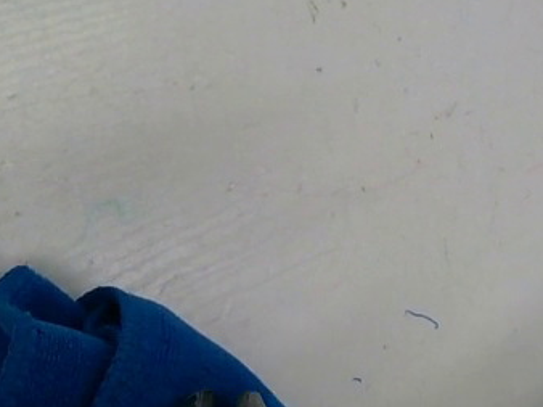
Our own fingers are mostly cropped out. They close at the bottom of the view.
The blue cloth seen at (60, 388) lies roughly 4 cm from the fingertips.
